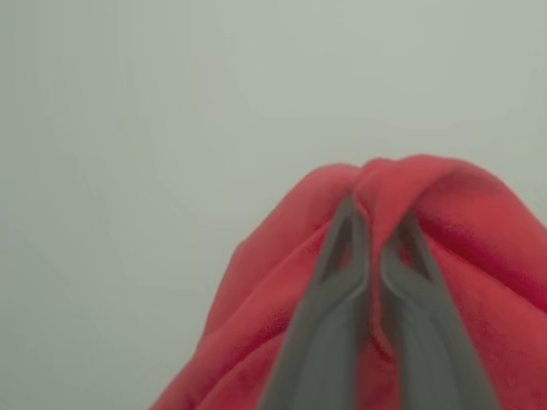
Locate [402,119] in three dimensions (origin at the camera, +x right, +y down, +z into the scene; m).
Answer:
(0.197, -0.131, 0.692)

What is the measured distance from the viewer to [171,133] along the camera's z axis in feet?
2.047

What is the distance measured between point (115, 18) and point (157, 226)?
26.0cm

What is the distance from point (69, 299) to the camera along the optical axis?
26.19 inches

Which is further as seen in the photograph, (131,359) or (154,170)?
(131,359)

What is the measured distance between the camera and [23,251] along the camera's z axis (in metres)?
0.630

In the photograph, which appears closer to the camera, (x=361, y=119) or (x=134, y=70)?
(x=134, y=70)

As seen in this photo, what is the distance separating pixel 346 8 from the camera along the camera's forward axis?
0.617m

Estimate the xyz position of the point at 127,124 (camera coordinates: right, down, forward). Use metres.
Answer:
(-0.171, -0.098, 0.609)

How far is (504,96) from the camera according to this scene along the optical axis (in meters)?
0.719

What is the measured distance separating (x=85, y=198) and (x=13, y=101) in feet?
0.434

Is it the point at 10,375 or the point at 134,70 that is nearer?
the point at 134,70

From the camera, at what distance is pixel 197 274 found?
0.698m

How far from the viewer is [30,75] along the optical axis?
0.567 m

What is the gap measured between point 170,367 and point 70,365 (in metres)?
0.128

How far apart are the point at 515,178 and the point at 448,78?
0.802 ft

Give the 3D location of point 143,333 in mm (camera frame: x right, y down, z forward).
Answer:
(-172, 176, 708)

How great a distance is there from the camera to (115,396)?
731 mm

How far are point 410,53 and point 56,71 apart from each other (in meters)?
0.452

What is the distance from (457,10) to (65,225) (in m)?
0.611

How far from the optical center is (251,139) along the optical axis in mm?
651
